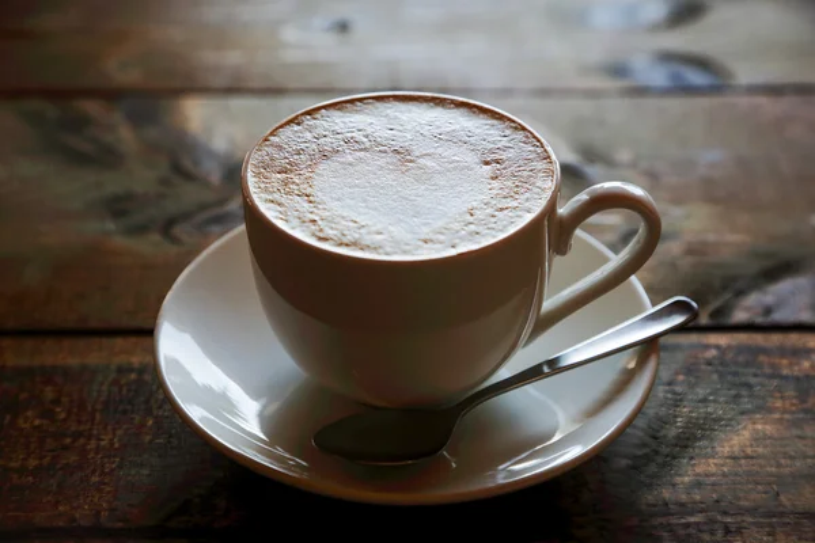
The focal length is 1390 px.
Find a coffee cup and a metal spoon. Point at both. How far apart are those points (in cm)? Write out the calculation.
Coffee cup: pixel (417, 243), depth ≈ 37.9 cm
Metal spoon: pixel (443, 421), depth ≈ 40.3 cm
Gap in the image plane ≈ 5.2 cm
Depth gap = 40.3 - 37.9 = 2.4 cm
Straight-line distance = √(gap in the image plane² + depth gap²) = √(5.2² + 2.4²) = 5.7 cm
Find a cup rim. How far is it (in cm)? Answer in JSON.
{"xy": [395, 259], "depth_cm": 36.8}
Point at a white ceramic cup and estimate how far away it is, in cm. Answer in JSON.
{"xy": [431, 296], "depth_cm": 37.4}
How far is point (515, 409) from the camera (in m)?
0.42
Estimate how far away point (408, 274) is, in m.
0.37
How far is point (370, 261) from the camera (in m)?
0.37
